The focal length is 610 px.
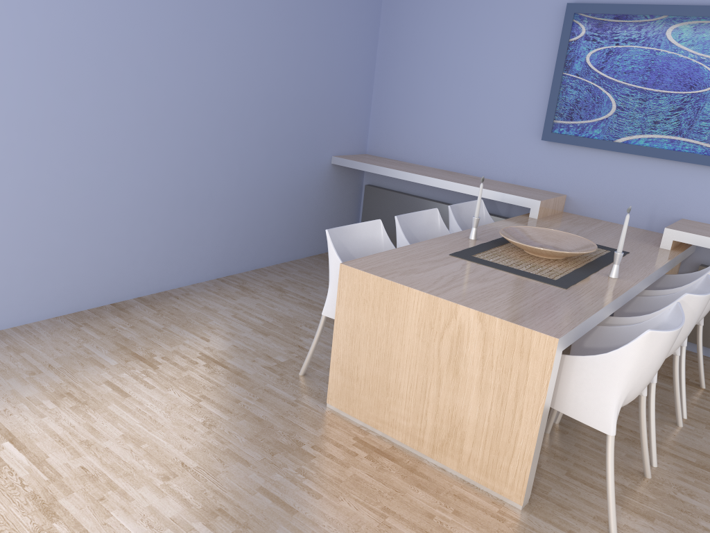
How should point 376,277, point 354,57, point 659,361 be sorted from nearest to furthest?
point 659,361, point 376,277, point 354,57

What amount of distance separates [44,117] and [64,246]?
2.35ft

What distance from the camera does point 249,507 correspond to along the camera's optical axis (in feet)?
7.27

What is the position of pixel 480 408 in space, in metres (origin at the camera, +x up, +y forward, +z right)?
(-0.55, 2.39, 0.49)

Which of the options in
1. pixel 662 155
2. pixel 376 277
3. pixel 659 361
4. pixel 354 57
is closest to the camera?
pixel 659 361

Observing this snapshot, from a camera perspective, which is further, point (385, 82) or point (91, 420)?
point (385, 82)

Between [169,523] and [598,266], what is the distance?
7.46 ft

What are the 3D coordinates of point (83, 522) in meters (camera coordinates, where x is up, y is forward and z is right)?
(-0.86, 2.07, -0.91)

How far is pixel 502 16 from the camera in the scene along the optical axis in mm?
4444

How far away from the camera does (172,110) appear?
3.81 m

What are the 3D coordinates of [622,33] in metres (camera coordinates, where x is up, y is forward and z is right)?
(1.48, 3.91, 1.70)

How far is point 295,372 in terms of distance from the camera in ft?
10.6

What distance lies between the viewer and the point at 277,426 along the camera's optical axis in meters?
2.73

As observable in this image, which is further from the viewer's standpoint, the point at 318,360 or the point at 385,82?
the point at 385,82

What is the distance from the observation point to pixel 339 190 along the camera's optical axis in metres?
5.28

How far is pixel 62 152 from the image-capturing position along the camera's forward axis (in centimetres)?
335

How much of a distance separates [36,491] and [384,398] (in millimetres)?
1376

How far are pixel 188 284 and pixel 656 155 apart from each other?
3203 mm

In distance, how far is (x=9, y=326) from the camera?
3376 millimetres

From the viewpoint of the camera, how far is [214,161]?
4.16m

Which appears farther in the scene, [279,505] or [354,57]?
[354,57]

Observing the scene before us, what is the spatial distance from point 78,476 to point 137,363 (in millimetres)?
913

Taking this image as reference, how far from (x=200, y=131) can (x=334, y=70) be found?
53.5 inches
